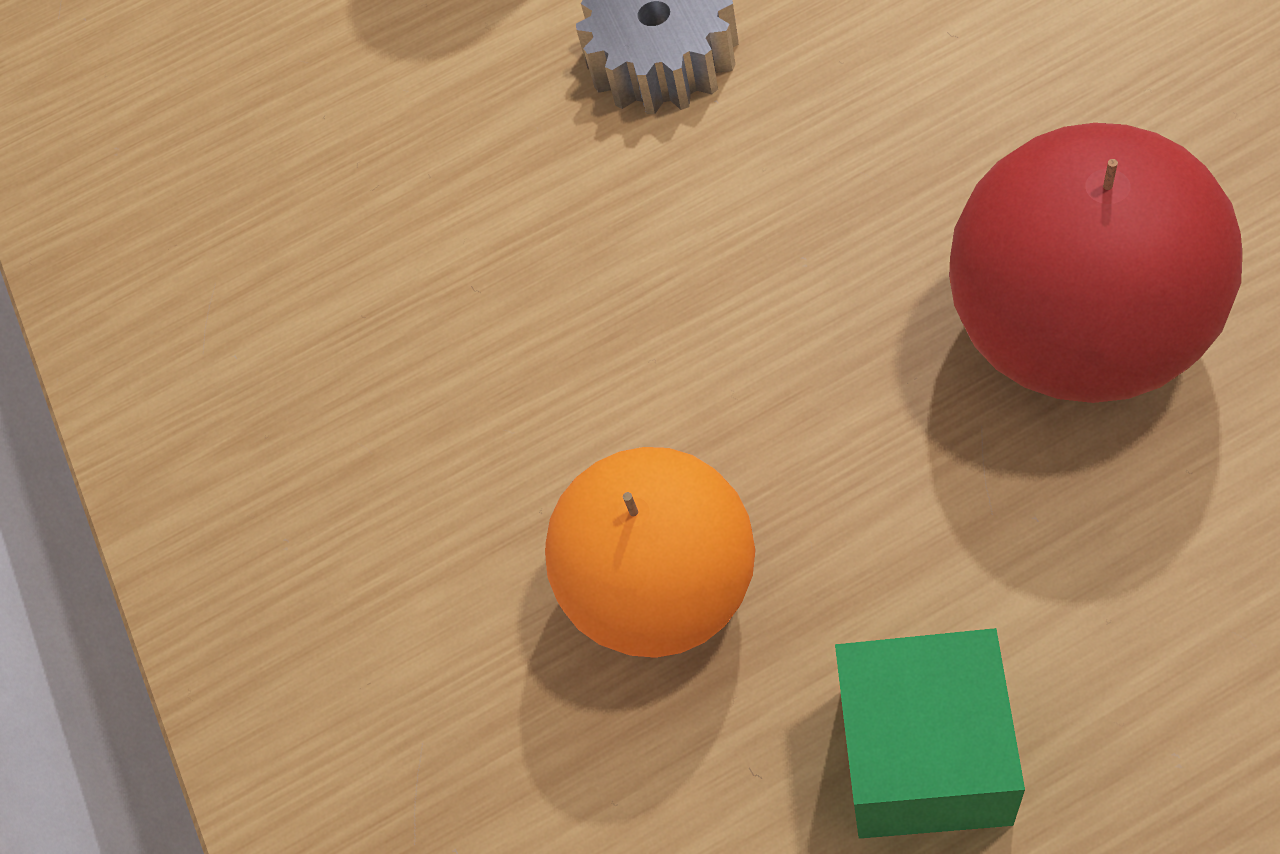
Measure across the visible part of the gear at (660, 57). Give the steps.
Physical span ≈ 5.4 cm
Endpoints: (584, 57), (733, 57)
Span in pixels = 733 - 584 = 149 px
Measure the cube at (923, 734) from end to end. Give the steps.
Physical span ≈ 4.1 cm
Endpoints: (847, 744), (1013, 724)
Span in pixels = √((1013 - 847)² + (744 - 724)²) = 167 px
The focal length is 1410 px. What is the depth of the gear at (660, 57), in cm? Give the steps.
Depth = focal length · physical span / span in pixels = 1410 · 5.4 / 149 = 51.1 cm
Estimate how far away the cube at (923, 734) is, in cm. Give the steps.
Depth = focal length · physical span / span in pixels = 1410 · 4.1 / 167 = 34.6 cm
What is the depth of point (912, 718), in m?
0.354
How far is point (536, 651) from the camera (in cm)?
42.4
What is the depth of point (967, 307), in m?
0.405
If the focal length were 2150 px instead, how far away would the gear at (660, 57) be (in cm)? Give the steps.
Depth = focal length · physical span / span in pixels = 2150 · 5.4 / 149 = 77.9 cm
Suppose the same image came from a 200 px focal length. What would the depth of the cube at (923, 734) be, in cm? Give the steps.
Depth = focal length · physical span / span in pixels = 200 · 4.1 / 167 = 4.9 cm
